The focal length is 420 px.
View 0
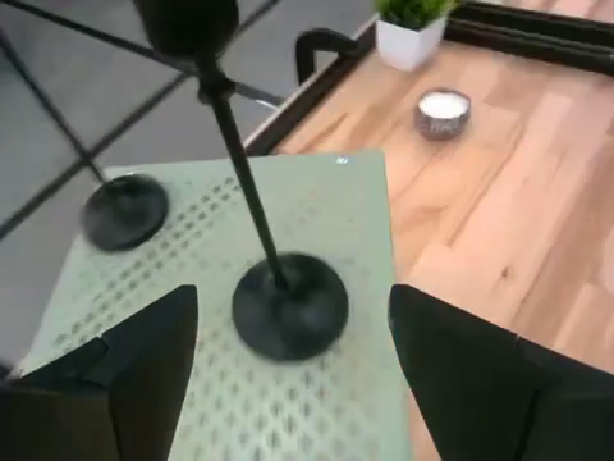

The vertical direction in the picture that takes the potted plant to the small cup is down.
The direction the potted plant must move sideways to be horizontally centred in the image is left.
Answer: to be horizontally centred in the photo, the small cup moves left.
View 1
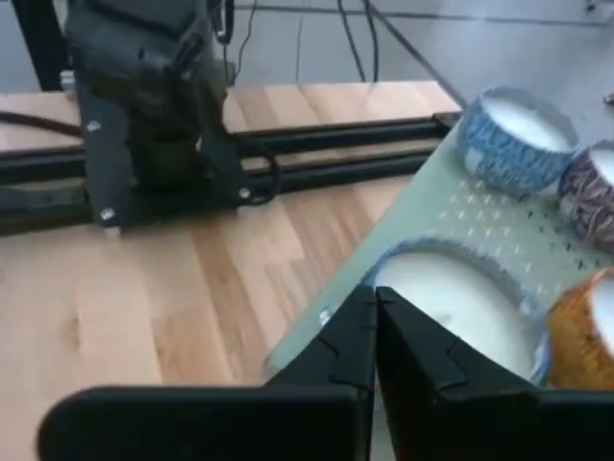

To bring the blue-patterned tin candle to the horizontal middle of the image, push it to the left.
